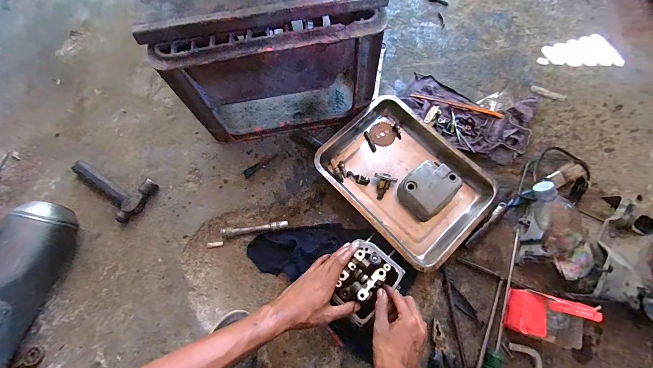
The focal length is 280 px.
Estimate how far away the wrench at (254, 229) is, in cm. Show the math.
Edge pixels: (220, 233), (288, 225)
Real span across the line of sight ~ 15.3 cm
Span in the image = sqrt((288 - 220)**2 + (233 - 225)**2) = 68 px
Distance from the camera = focal length * real span / span in the image = 280 * 15.3 / 68 = 63.0 cm
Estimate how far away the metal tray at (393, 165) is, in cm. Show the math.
Edge pixels: (350, 120), (466, 238)
Real span across the line of sight ~ 37.4 cm
Span in the image = sqrt((466 - 350)**2 + (238 - 120)**2) = 165 px
Distance from the camera = focal length * real span / span in the image = 280 * 37.4 / 165 = 63.5 cm
